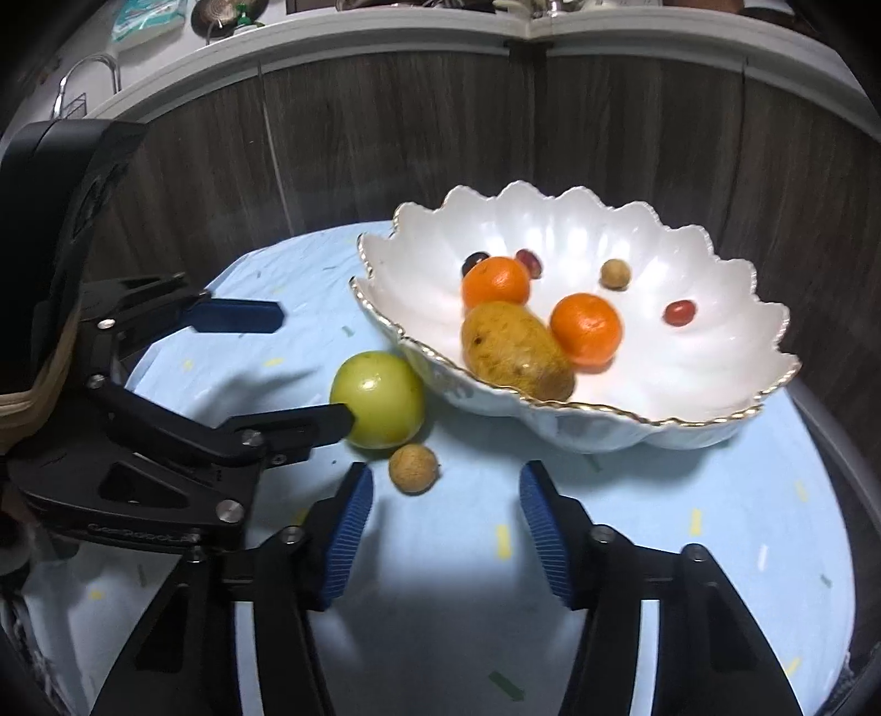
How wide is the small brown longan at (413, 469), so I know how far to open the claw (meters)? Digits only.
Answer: 0.02
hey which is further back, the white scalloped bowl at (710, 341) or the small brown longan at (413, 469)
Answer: white scalloped bowl
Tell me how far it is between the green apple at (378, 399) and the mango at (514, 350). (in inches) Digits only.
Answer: 3
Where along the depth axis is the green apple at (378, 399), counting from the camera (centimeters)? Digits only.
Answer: 15
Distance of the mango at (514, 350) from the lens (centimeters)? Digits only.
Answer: 16
